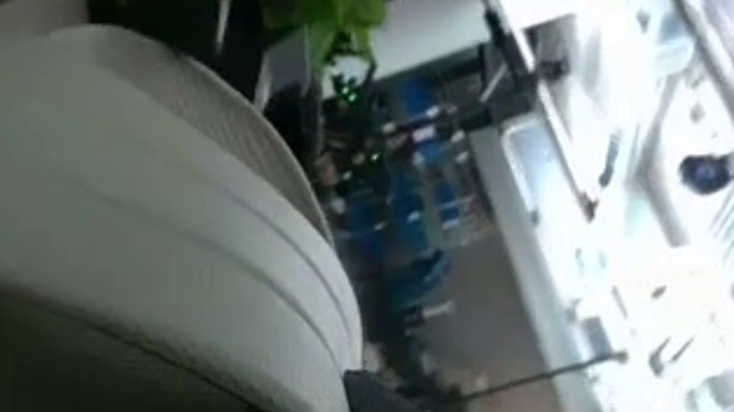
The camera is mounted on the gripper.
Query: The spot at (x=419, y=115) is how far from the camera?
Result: 4.89 m or so.
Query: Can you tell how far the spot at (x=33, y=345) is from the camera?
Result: I'd say 0.12 m.
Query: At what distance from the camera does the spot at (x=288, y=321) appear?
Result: The camera is 0.09 m from the spot at (x=288, y=321).
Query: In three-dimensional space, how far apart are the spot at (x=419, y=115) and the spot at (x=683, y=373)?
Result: Approximately 2.10 m.
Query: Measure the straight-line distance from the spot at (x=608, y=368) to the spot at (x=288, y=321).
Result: Best guess: 4.58 m.
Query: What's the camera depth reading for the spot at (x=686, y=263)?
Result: 4.23 m, roughly.
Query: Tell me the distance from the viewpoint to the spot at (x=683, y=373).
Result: The depth is 4.27 m.
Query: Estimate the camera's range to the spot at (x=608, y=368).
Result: Close to 4.38 m.
